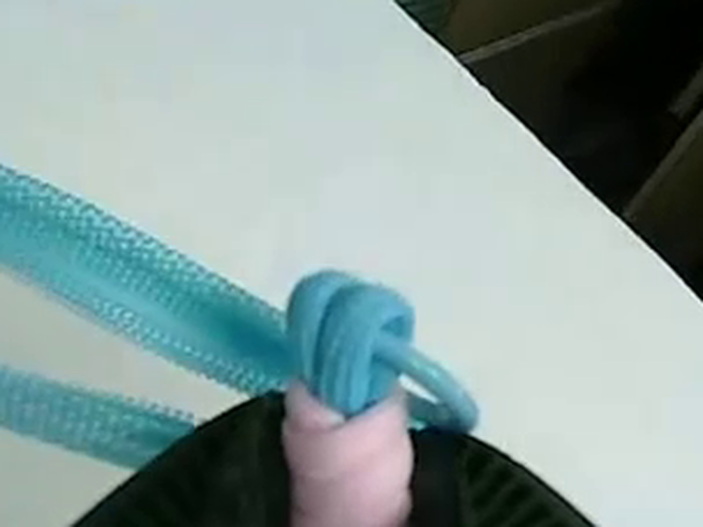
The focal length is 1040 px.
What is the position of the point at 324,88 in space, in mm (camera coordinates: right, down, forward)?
(-13, -84, 506)

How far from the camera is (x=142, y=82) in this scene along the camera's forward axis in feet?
1.531

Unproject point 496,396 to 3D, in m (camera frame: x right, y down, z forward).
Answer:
(0.059, 0.054, 0.420)

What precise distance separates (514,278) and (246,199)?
125 mm

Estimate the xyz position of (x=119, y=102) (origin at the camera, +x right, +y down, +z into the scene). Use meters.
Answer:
(-0.099, -0.069, 0.453)

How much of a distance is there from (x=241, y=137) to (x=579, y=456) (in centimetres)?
20.1

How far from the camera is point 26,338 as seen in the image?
36.8 cm

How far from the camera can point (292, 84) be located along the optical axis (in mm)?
500

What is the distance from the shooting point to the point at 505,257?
18.63 inches

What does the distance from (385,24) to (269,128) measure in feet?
0.387

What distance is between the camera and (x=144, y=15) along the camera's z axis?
0.495 metres

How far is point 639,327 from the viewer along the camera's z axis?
0.474 meters

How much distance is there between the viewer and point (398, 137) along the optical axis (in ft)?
1.648

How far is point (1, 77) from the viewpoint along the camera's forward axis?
1.440ft

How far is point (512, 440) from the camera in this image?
40.9 cm

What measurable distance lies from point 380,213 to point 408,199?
0.061ft

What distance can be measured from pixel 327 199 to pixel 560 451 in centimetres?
14.8

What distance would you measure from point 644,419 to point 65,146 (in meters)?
0.266
